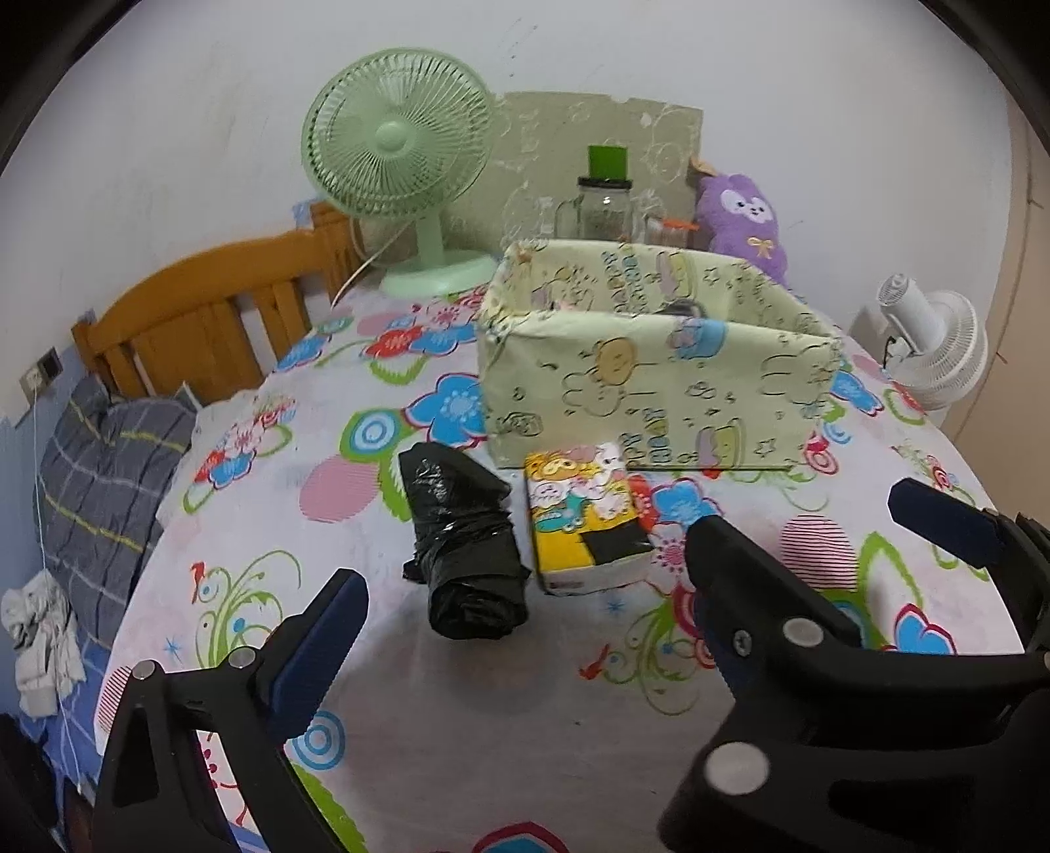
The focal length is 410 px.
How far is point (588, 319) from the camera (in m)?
0.165
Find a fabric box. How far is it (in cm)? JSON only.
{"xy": [657, 388], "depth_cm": 18.6}
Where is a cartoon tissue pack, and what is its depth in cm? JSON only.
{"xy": [585, 519], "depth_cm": 17.8}
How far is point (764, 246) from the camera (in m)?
0.450
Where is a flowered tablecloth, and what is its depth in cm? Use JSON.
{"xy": [499, 722], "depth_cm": 13.4}
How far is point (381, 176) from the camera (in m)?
0.324
